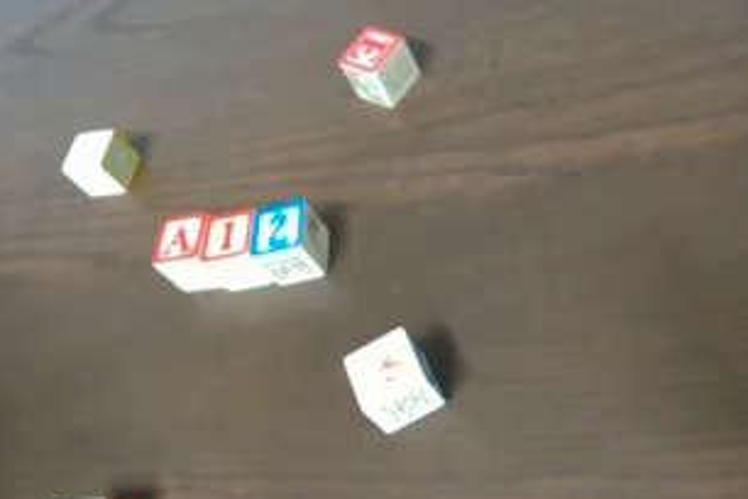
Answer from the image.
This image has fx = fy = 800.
Drag the pale cube at (101, 160) horizontally toward the nearest side edge of the frame. Which of its sides is at the front, left or right? Format: JSON -> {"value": "left"}
Is the pale cube at (101, 160) less or more of a hazard to an arm working on the right side of the view than to one on the left? Format: JSON -> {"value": "less"}
